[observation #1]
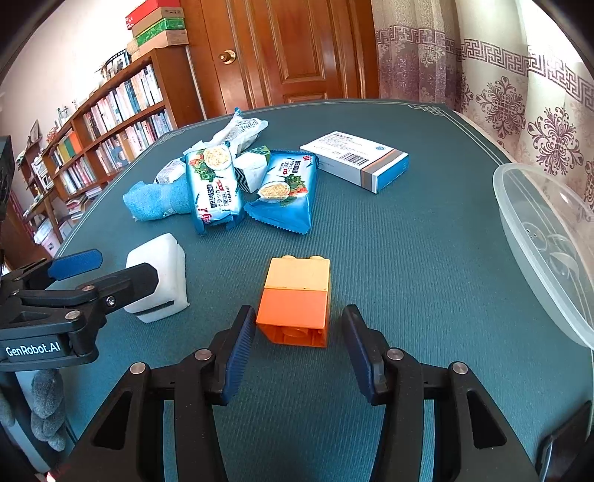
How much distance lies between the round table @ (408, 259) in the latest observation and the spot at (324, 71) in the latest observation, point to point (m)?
0.968 m
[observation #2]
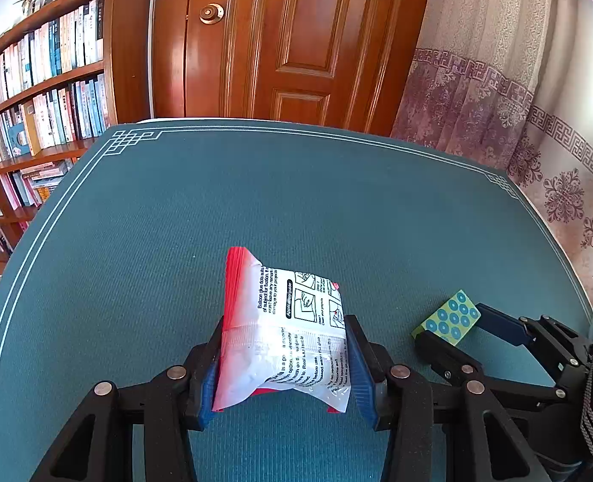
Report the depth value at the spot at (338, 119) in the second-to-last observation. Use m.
0.340 m
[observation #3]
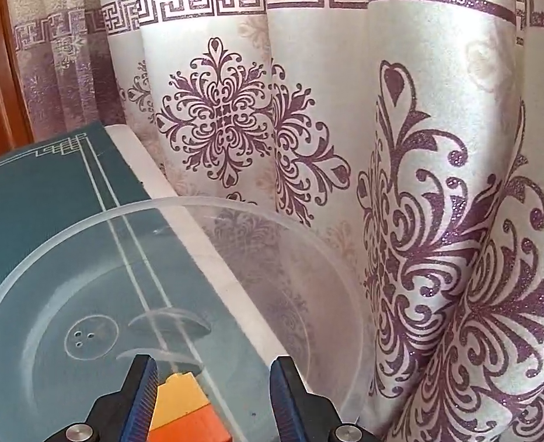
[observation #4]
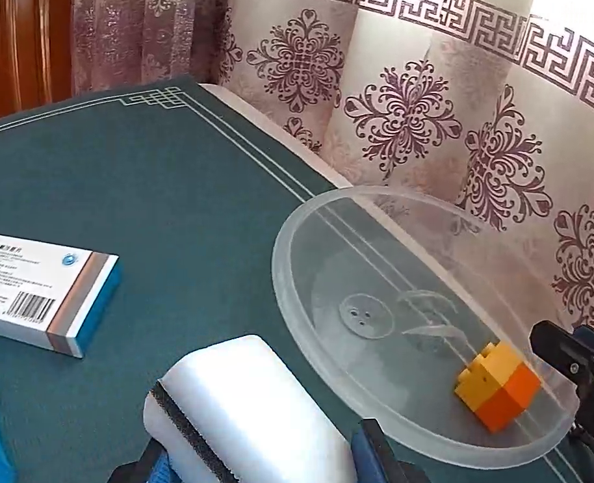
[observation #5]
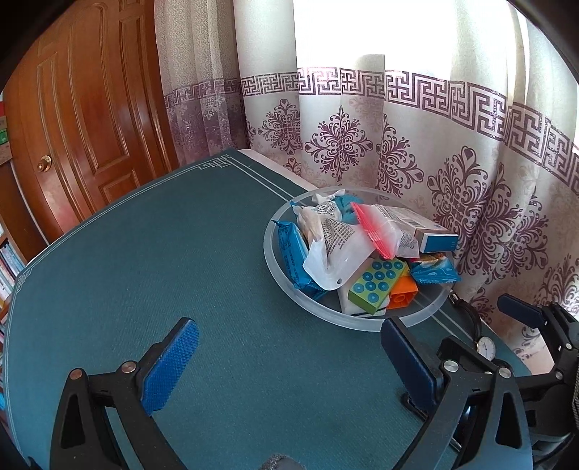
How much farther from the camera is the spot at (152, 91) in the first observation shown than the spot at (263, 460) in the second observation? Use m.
0.598 m
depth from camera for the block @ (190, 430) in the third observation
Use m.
0.123 m
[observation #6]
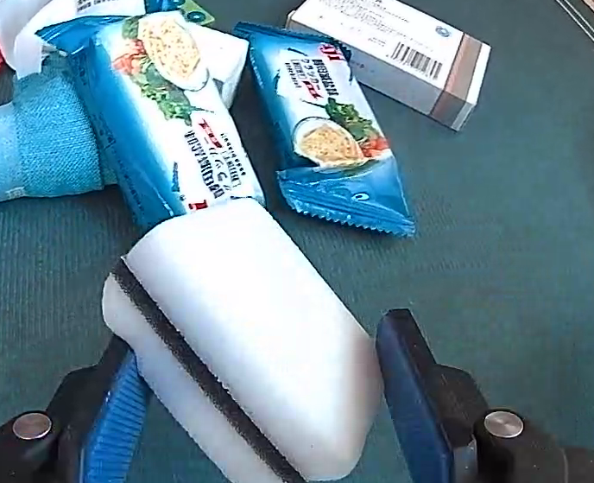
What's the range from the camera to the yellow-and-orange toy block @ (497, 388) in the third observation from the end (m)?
0.193 m
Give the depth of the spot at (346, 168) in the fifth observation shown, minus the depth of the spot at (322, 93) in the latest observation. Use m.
0.185 m
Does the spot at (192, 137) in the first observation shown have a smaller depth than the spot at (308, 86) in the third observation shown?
No
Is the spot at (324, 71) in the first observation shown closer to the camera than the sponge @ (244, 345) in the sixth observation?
No
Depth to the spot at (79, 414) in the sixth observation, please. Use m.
0.082 m
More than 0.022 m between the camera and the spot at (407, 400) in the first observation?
Yes
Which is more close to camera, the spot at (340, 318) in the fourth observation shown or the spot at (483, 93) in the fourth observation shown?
The spot at (340, 318) in the fourth observation shown
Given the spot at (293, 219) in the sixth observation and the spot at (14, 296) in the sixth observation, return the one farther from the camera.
The spot at (293, 219) in the sixth observation
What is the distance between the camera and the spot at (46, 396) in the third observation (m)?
0.154 m
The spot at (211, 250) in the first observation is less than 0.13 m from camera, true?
No
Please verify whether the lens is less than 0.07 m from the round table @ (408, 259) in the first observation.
No
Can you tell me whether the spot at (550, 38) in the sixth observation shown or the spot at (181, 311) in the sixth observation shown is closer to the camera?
The spot at (181, 311) in the sixth observation shown
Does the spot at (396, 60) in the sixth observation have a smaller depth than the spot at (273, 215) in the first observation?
No
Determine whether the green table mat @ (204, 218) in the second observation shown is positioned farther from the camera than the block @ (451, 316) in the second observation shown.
Yes
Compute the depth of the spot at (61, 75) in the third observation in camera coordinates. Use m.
0.485 m
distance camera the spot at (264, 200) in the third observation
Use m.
0.384 m
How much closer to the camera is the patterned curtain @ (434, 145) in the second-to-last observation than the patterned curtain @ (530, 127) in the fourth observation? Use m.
0.057 m
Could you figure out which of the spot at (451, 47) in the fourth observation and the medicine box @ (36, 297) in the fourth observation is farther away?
The spot at (451, 47) in the fourth observation
